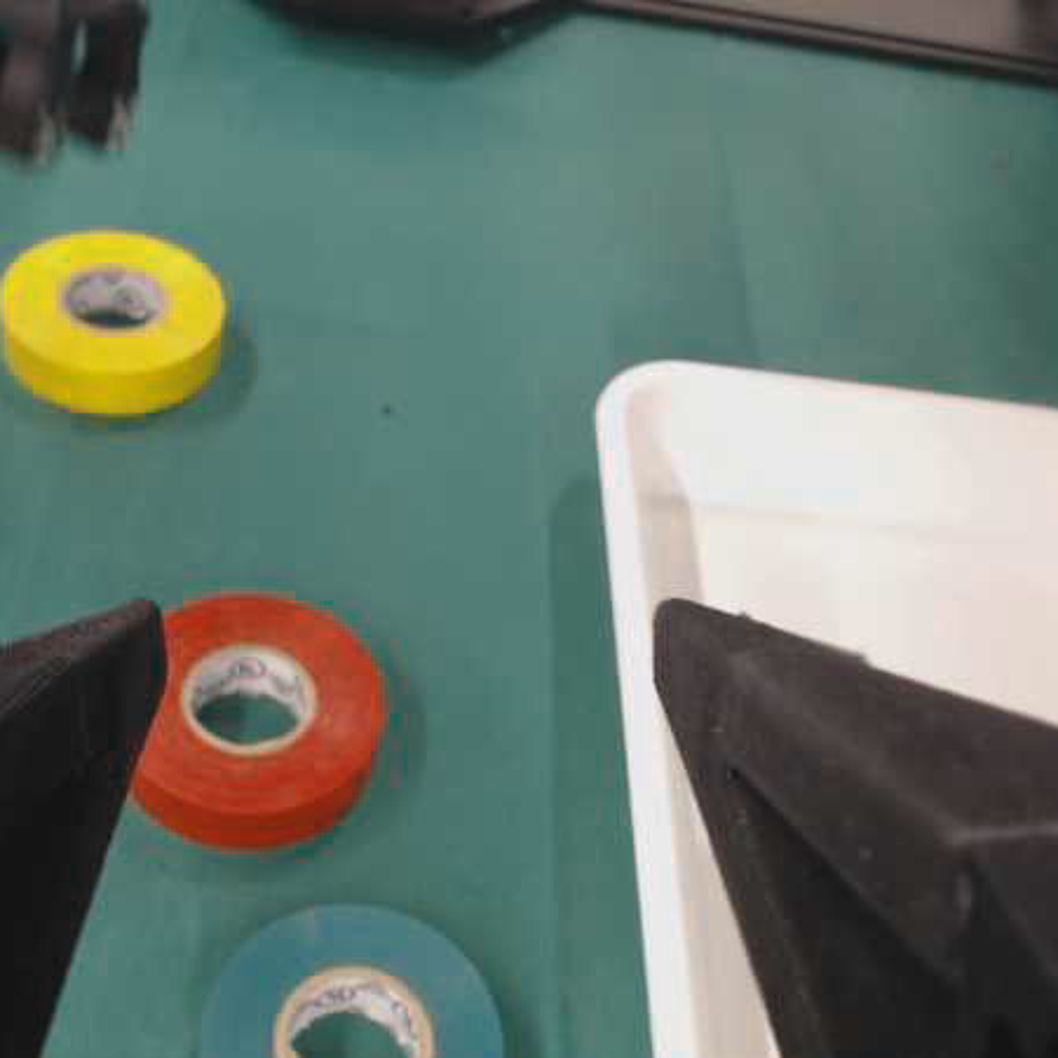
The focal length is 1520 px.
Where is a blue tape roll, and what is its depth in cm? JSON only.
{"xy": [376, 962], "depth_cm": 35.7}
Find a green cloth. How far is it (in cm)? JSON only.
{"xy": [449, 235], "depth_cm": 56.2}
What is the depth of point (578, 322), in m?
0.543
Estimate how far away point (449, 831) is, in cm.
40.1
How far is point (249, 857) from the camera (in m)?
0.386
